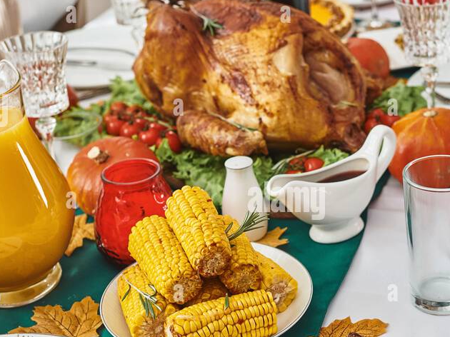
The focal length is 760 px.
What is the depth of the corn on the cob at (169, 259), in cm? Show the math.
Edges: (138, 221), (188, 302)
Real size ~ 11.2 cm
Size in pixels = sqrt((188 - 138)**2 + (302 - 221)**2) = 95 px
Distance from the camera = focal length * real size / size in pixels = 760 * 11.2 / 95 = 89.6 cm
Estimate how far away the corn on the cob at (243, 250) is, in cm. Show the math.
Edges: (233, 219), (230, 293)
Real size ~ 8.9 cm
Size in pixels = sqrt((233 - 230)**2 + (293 - 219)**2) = 74 px
Distance from the camera = focal length * real size / size in pixels = 760 * 8.9 / 74 = 91.4 cm
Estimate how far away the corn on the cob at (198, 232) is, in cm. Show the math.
Edges: (177, 189), (223, 273)
Real size ~ 11.3 cm
Size in pixels = sqrt((223 - 177)**2 + (273 - 189)**2) = 96 px
Distance from the camera = focal length * real size / size in pixels = 760 * 11.3 / 96 = 89.5 cm
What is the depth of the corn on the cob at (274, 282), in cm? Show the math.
Edges: (256, 253), (292, 303)
Real size ~ 7.5 cm
Size in pixels = sqrt((292 - 256)**2 + (303 - 253)**2) = 62 px
Distance from the camera = focal length * real size / size in pixels = 760 * 7.5 / 62 = 91.9 cm
